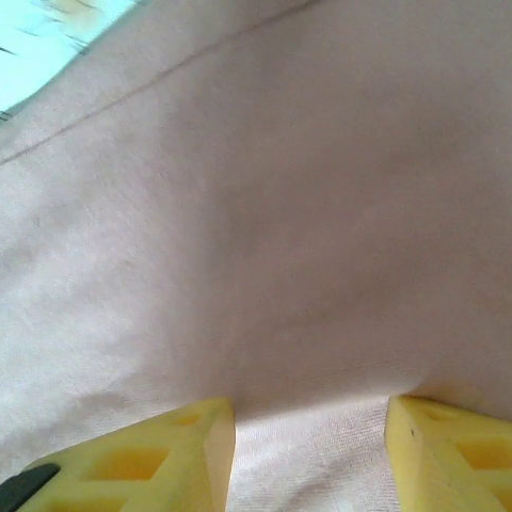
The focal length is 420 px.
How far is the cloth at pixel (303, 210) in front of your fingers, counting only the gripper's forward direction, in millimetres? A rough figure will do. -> That'd be 18 mm.
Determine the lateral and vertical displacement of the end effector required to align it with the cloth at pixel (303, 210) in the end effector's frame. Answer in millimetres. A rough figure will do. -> Move the gripper 2 mm left and 42 mm up.
